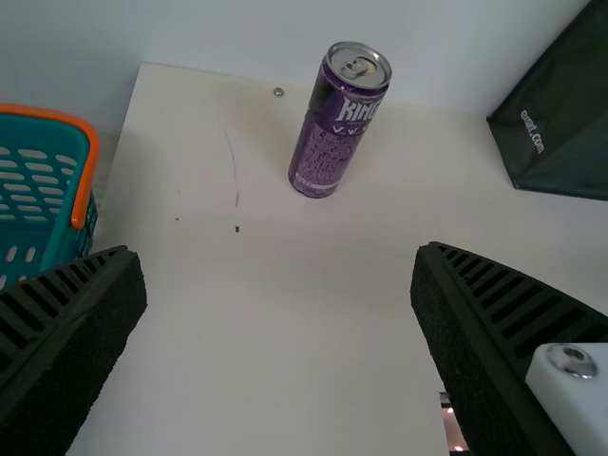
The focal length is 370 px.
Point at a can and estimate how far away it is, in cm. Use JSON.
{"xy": [351, 85], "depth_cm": 27.8}
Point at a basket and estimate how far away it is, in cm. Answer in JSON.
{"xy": [49, 146], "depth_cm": 34.8}
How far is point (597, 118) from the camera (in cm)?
38.7
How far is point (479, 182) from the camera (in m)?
0.473
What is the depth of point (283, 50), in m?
0.442
